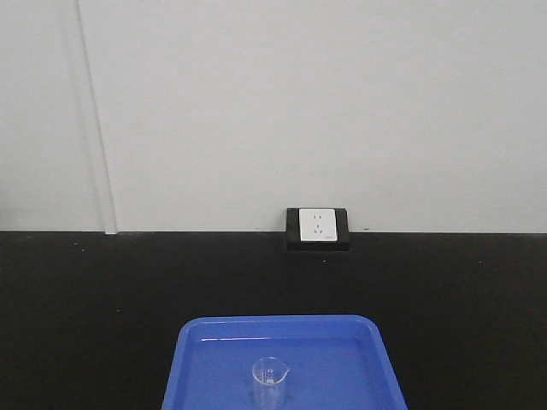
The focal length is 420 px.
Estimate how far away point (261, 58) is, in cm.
88.8
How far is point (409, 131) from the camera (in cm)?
95.9
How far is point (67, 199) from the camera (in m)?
1.037
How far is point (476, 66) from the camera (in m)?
0.895
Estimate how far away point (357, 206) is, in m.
1.029
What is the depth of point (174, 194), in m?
1.018
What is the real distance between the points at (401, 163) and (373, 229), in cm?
17.9
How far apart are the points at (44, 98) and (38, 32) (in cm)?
13.6
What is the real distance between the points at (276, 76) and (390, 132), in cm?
28.6
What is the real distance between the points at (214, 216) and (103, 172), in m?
0.279
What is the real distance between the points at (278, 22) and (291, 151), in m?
0.277
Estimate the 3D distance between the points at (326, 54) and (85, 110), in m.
0.540
